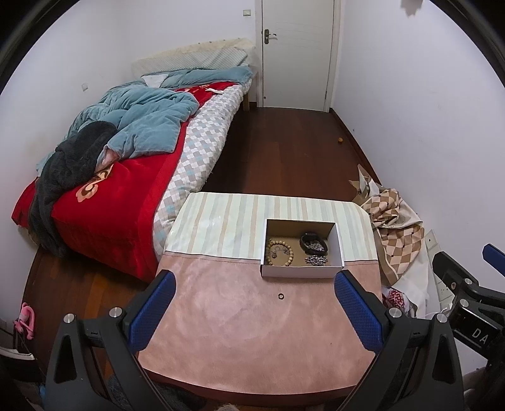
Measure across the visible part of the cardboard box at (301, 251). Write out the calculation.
Real span ≈ 13.8 cm
Edge pixels: (301, 278), (303, 221)
Span in pixels = √((303 − 301)² + (278 − 221)²) = 57 px
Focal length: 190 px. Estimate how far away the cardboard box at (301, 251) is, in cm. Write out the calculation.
Depth = focal length × real span / span in pixels = 190 × 13.8 / 57 = 46.0 cm
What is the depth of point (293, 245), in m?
0.492
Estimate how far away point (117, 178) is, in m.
0.599
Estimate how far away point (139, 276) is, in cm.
62.1
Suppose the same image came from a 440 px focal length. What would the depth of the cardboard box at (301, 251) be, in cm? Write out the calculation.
Depth = focal length × real span / span in pixels = 440 × 13.8 / 57 = 106.5 cm
